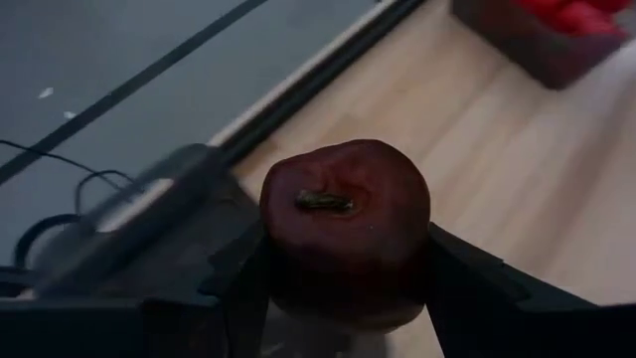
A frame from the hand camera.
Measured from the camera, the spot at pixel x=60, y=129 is 1.28 m away.
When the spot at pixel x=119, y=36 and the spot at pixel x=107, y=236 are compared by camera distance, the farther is the spot at pixel x=119, y=36.
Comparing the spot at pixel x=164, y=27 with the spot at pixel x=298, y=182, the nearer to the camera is the spot at pixel x=298, y=182.
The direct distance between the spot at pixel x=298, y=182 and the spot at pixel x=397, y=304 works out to 0.04 m.
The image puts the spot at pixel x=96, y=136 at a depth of 1.27 m.
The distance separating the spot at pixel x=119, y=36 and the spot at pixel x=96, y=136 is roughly 0.57 m.
